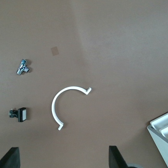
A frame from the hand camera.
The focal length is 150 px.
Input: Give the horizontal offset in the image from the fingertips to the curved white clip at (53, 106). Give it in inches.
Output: 2.7 in to the left
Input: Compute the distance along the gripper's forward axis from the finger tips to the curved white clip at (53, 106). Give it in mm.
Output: Roughly 403 mm
